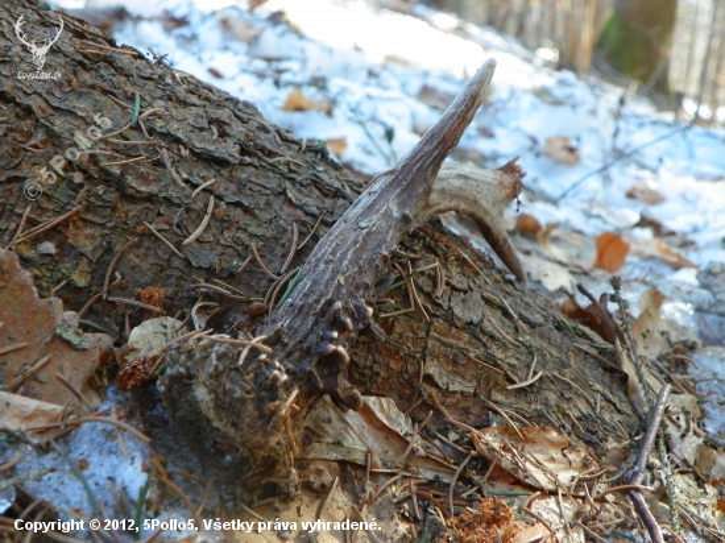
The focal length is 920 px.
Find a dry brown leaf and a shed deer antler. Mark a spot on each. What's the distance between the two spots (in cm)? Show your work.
Dry brown leaf: at (368, 436), depth ~ 33.1 cm
Shed deer antler: at (328, 306), depth ~ 31.7 cm
Offset in the image plane ~ 4.9 cm
Depth offset = 33.1 - 31.7 = 1.4 cm
Distance = sqrt(offset in the image plane**2 + depth offset**2) = sqrt(4.9**2 + 1.4**2) = 5.1 cm
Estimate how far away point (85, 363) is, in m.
0.311
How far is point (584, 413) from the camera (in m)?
0.376
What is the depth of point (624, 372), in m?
0.399
